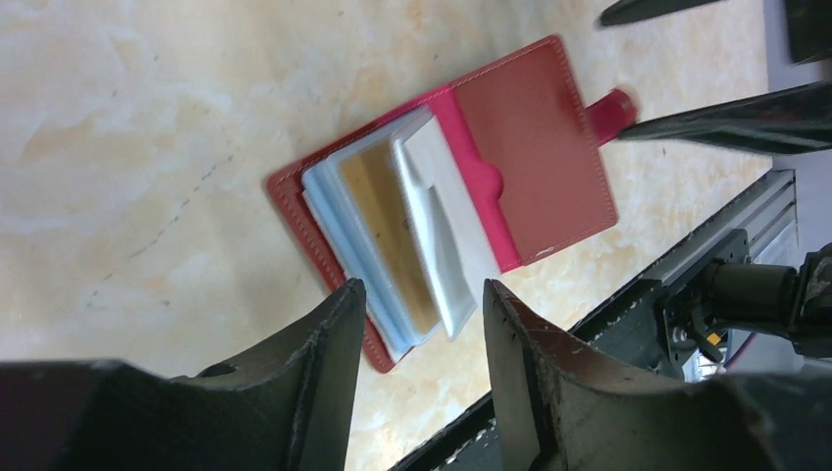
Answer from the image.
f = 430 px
the red wallet at (524, 134) along-axis offset from the fingertips: 9.1 cm
the red wallet at (524, 134) side relative to gripper (left/right): Right
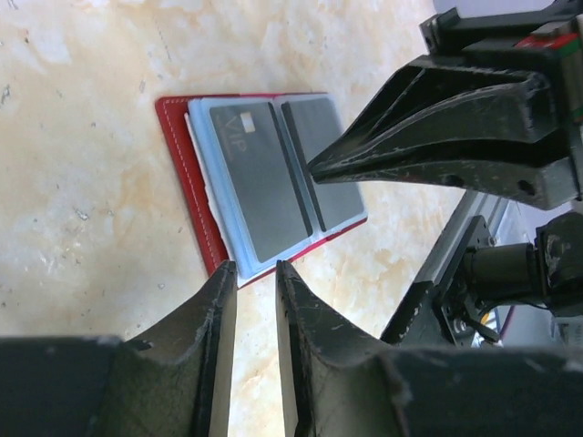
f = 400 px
the grey card at (255, 154) along-axis offset from the fingertips: 8.9 cm
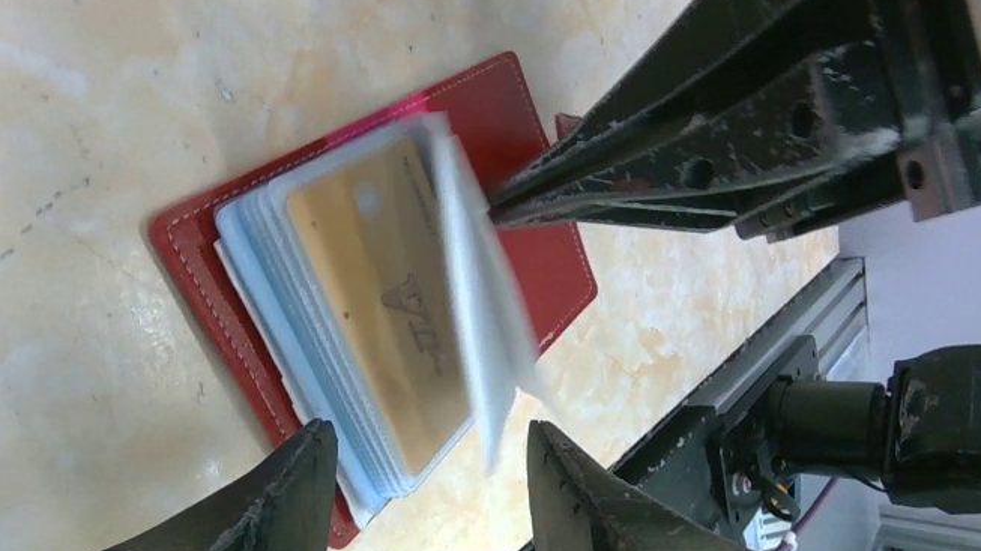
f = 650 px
the gold-tan card at (364, 210) along-axis offset from the fingertips: 6.0 cm
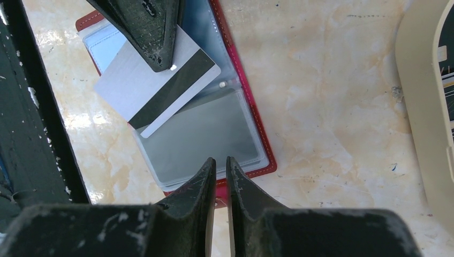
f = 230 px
the red card holder at (93, 17) along-axis offset from the fingertips: 8.8 cm
